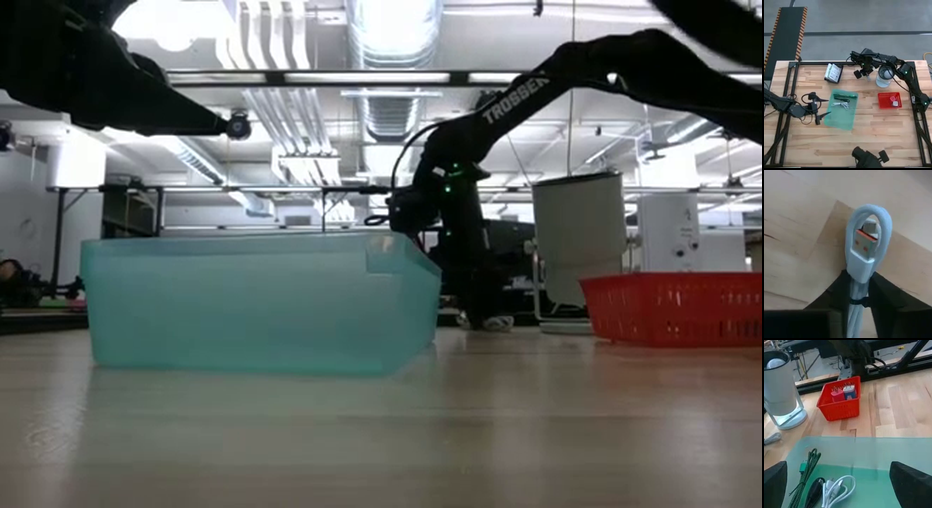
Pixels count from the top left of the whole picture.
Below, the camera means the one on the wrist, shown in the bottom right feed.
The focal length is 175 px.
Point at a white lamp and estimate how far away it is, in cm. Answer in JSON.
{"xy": [776, 386], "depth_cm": 43.0}
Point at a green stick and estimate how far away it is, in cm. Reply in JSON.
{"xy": [803, 474], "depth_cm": 31.1}
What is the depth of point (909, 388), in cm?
49.3
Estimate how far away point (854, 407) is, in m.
0.440
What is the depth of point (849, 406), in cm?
43.8
